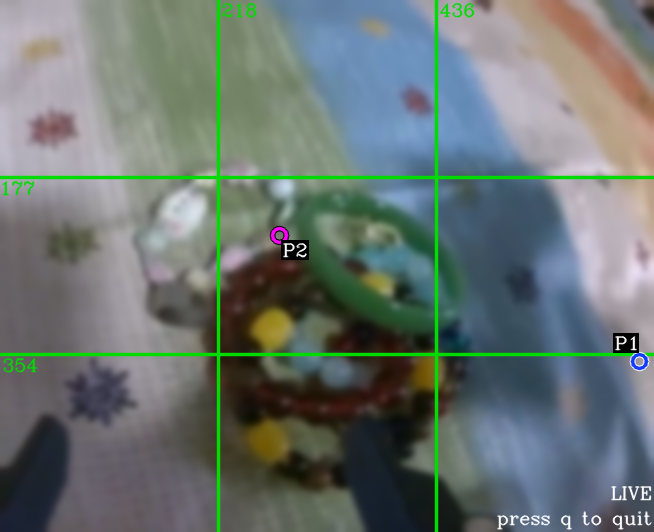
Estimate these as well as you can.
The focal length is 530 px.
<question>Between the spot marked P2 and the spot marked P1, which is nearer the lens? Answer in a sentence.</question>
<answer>In the depth comparison of the spot marked P1 and the spot marked P2, the closer one is the spot marked P2.</answer>
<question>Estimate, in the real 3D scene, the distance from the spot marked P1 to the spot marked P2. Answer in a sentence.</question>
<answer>As the crow flies, the spot marked P1 to the spot marked P2 is 0.21 m.</answer>
